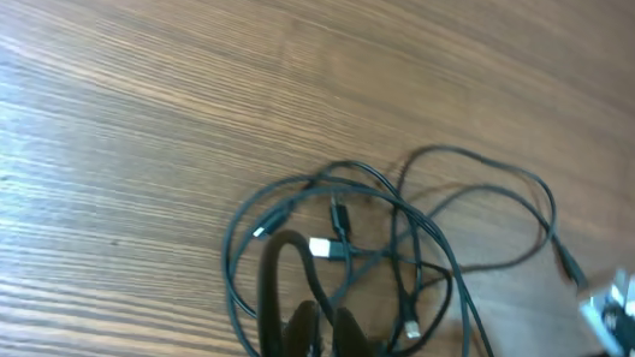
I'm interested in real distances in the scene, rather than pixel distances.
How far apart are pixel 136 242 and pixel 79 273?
0.033 meters

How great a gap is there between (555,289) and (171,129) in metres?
0.342

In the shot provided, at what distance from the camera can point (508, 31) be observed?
38.2 cm

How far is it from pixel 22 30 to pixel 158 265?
0.163 metres

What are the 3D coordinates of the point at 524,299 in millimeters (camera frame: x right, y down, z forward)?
(176, 103, 323)

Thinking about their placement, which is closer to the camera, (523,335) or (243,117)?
(243,117)

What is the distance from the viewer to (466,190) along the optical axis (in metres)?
0.325

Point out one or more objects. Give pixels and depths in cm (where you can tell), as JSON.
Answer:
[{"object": "cables", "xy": [425, 247]}, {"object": "silvery plug", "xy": [320, 249], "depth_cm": 27.1}]

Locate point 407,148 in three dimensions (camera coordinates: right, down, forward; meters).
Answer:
(0.072, -0.024, 0.313)

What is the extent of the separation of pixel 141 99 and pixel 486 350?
313 millimetres

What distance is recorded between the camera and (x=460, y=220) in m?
0.317

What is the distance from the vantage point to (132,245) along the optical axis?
234 millimetres

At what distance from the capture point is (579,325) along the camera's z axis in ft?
1.107

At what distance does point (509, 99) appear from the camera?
14.30 inches

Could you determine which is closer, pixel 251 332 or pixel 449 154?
pixel 251 332

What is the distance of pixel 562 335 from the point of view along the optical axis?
328 mm

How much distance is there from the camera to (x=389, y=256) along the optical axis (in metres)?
0.289

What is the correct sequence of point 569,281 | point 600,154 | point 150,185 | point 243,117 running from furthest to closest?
point 600,154
point 569,281
point 243,117
point 150,185
